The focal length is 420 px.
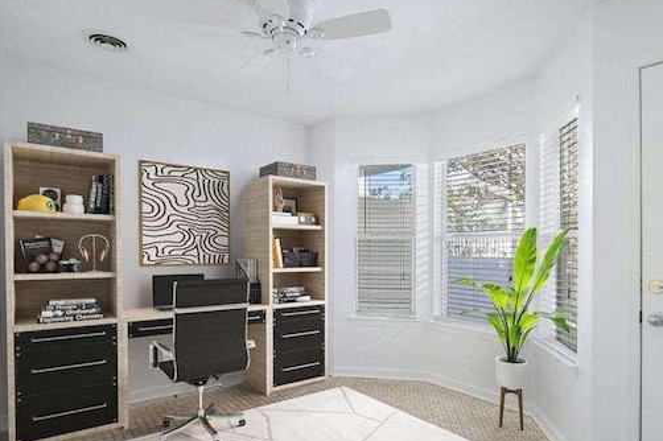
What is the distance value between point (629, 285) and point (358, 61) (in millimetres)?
2264

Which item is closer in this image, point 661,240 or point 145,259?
point 661,240

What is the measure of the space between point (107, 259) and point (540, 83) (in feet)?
12.1

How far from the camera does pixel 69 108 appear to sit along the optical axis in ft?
11.1

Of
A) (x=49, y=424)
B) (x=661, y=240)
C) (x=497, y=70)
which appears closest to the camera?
(x=661, y=240)

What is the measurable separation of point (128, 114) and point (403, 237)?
109 inches

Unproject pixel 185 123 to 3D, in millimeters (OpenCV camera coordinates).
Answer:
(-1345, -888, 3930)

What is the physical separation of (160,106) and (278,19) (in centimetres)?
200

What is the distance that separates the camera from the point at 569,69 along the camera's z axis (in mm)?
2732

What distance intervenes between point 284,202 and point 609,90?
2923 millimetres

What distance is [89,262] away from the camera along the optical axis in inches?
131

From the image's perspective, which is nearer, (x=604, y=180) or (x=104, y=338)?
(x=604, y=180)

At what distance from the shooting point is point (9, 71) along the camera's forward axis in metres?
3.16

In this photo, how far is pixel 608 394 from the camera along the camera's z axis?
224cm

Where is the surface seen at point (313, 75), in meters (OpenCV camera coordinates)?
(-0.14, -1.14, 3.39)

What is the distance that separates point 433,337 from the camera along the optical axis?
4.08m

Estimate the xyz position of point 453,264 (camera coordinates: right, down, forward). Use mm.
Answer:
(1191, 436, 4036)

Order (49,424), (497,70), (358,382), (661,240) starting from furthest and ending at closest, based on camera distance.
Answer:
1. (358,382)
2. (497,70)
3. (49,424)
4. (661,240)

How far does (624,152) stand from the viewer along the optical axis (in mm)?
2252

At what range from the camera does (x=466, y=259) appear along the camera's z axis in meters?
3.92

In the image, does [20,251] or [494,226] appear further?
[494,226]

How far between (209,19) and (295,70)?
0.84 m

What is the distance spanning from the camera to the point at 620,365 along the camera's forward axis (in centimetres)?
220
